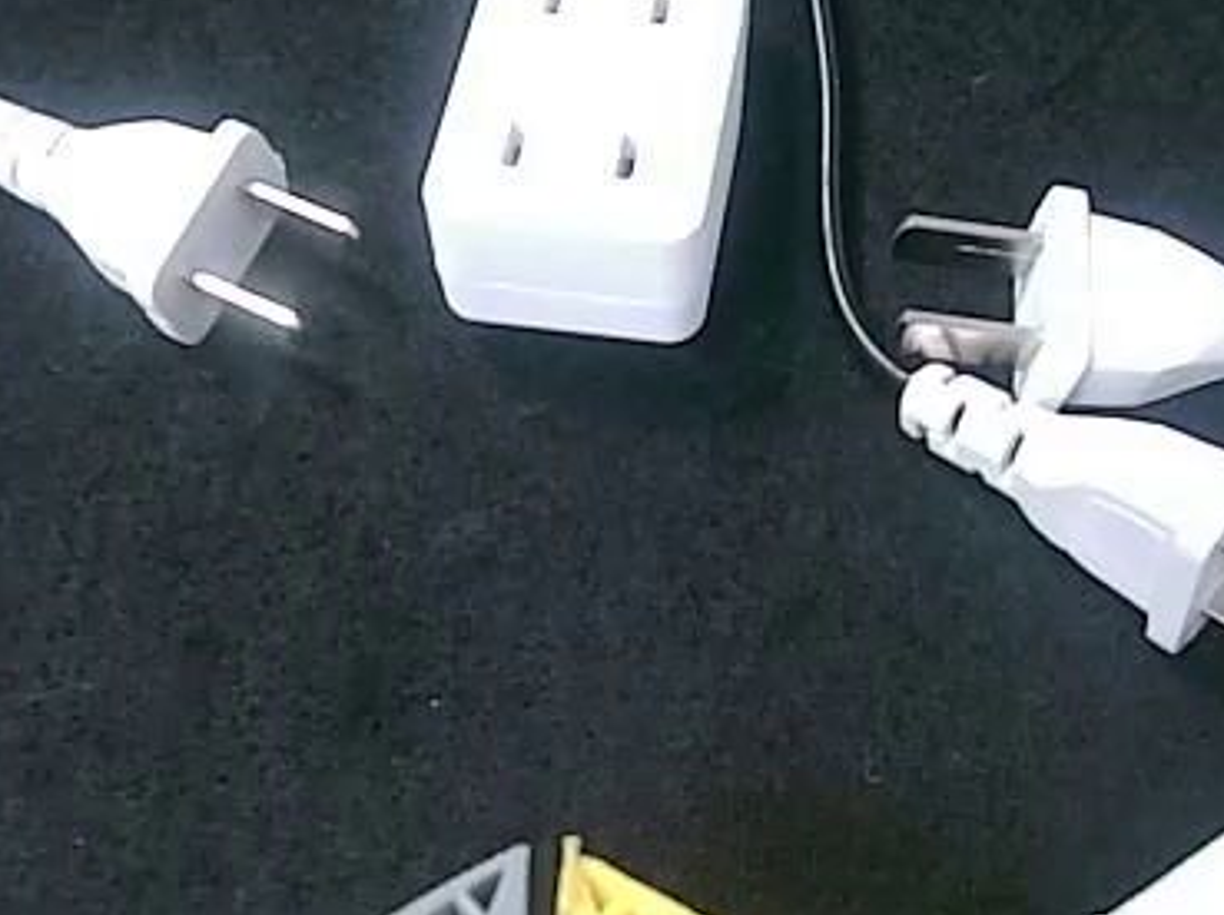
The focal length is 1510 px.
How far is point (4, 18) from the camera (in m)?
0.19
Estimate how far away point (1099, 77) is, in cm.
17.9
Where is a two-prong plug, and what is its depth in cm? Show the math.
Position in the image: (174, 207)
Opposite edges: (95, 263), (206, 131)
Size in the image = sqrt((206 - 95)^2 + (263 - 131)^2) = 172 px
Actual size ≈ 1.9 cm
Distance = focal length * actual size / size in the image = 1510 * 1.9 / 172 = 16.7 cm
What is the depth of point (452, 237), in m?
0.16
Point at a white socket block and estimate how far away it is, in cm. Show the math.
Position in the image: (585, 140)
Opposite edges: (449, 93), (738, 134)
Size in the image = sqrt((738 - 449)^2 + (134 - 93)^2) = 292 px
Actual size ≈ 3.1 cm
Distance = focal length * actual size / size in the image = 1510 * 3.1 / 292 = 16.0 cm
